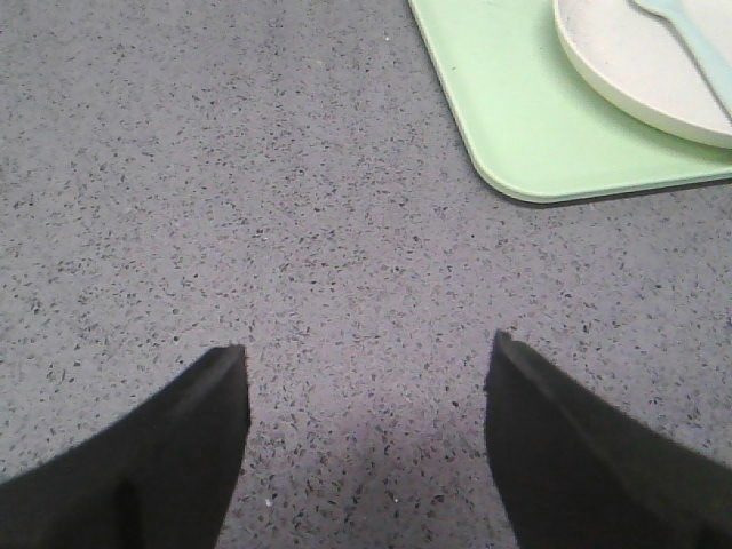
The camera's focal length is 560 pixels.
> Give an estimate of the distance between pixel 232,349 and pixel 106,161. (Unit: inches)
approx 9.1 inches
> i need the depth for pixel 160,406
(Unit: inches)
The camera is 3.5 inches from pixel 160,406.
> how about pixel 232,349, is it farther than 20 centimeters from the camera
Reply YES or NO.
NO
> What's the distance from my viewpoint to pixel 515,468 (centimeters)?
10.1 centimeters from the camera.
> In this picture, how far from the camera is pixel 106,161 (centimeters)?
Maybe 30.3 centimeters.
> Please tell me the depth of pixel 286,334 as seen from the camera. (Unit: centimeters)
Depth: 25.0 centimeters.
